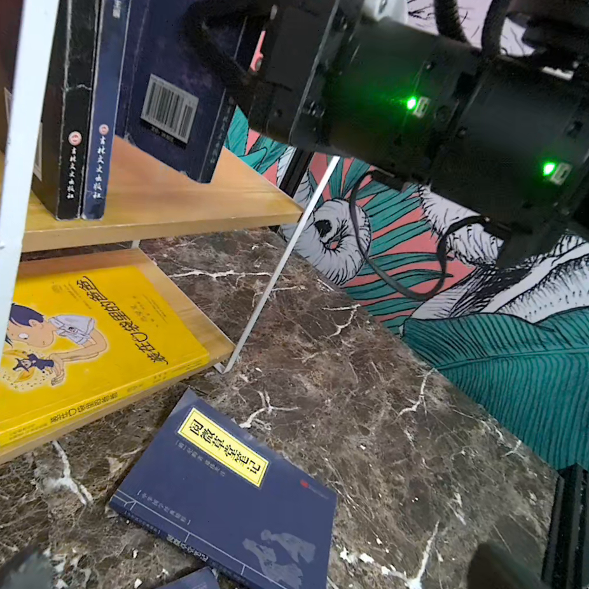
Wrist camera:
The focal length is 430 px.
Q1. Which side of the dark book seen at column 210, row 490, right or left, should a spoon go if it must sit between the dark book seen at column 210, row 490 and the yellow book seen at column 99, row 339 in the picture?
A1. left

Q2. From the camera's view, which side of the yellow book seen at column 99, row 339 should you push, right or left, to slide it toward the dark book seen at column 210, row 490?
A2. left

